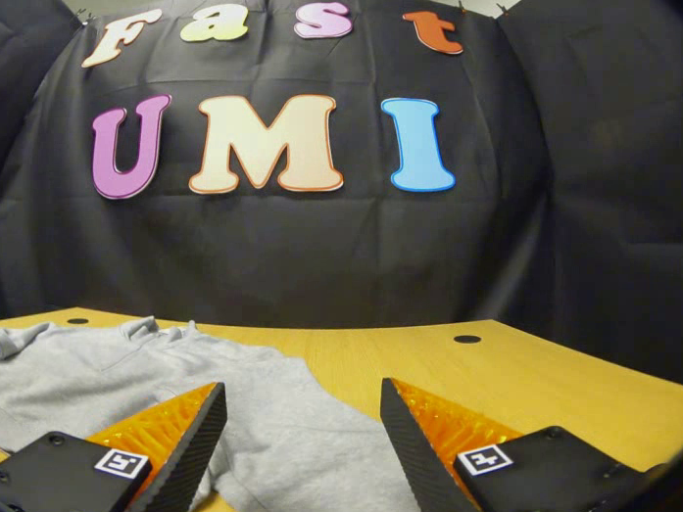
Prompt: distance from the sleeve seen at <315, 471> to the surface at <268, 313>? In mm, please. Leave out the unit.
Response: 538

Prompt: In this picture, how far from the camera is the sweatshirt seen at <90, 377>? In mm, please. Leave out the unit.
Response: 253

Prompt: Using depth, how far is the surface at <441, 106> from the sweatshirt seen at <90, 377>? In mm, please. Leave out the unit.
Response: 971

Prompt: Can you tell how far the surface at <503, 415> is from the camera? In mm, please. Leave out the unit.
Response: 265

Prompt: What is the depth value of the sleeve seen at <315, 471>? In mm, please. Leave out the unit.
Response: 196

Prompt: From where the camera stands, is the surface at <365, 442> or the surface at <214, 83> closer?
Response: surface at <365, 442>

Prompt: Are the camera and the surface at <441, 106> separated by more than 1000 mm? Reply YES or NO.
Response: NO.

